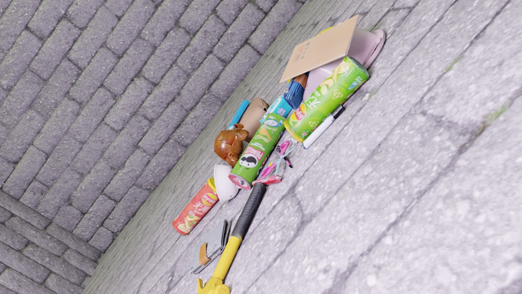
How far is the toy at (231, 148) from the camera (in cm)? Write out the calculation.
Edge pixels: (241, 123), (224, 160)
Physical size across the line of sight ≈ 12.7 cm
Size in pixels = √((241 − 224)² + (160 − 123)²) = 41 px
Focal length ≈ 370 px
Depth = focal length × physical size / size in pixels = 370 × 12.7 / 41 = 114.6 cm
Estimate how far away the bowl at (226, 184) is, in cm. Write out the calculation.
Edge pixels: (216, 164), (229, 200)
Physical size across the line of sight ≈ 11.2 cm
Size in pixels = √((229 − 216)² + (200 − 164)²) = 38 px
Depth = focal length × physical size / size in pixels = 370 × 11.2 / 38 = 109.1 cm
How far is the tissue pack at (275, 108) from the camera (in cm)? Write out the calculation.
Edge pixels: (283, 96), (261, 123)
Physical size across the line of sight ≈ 11.5 cm
Size in pixels = √((283 − 261)² + (123 − 96)²) = 35 px
Depth = focal length × physical size / size in pixels = 370 × 11.5 / 35 = 121.6 cm
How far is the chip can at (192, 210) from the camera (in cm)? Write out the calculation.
Edge pixels: (215, 186), (177, 231)
Physical size across the line of sight ≈ 19.8 cm
Size in pixels = √((215 − 177)² + (231 − 186)²) = 59 px
Depth = focal length × physical size / size in pixels = 370 × 19.8 / 59 = 124.2 cm
